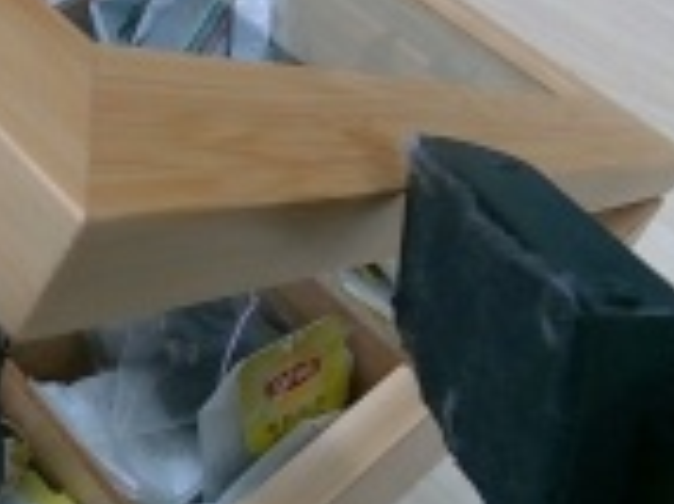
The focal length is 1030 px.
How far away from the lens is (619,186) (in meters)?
0.242

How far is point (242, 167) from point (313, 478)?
137 millimetres

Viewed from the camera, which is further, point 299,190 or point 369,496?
point 369,496

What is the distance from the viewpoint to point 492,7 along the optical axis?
40.9 cm

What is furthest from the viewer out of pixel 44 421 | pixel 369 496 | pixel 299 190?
pixel 369 496

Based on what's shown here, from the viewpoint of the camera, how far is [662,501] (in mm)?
80

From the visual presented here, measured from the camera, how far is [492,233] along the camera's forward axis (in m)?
0.088

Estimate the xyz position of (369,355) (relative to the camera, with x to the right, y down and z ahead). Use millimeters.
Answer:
(6, 23, 245)

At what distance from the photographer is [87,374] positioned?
0.880 feet

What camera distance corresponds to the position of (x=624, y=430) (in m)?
0.079

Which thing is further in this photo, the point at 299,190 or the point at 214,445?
the point at 214,445

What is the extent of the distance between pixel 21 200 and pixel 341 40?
0.706 feet

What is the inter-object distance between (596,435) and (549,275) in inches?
0.45

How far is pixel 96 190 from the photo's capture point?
75mm

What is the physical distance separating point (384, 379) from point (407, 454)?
0.025 meters

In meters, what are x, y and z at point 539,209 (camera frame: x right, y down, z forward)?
(0.016, -0.004, 0.090)

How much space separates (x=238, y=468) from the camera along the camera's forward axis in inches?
9.54

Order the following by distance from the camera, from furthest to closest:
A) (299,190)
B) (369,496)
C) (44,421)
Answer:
(369,496)
(44,421)
(299,190)

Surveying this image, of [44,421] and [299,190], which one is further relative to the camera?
[44,421]

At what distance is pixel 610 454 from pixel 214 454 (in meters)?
0.167

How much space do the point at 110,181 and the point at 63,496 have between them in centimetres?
18.4

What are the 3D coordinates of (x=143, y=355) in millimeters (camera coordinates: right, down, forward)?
(-49, 26, 258)

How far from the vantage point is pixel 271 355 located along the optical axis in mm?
229
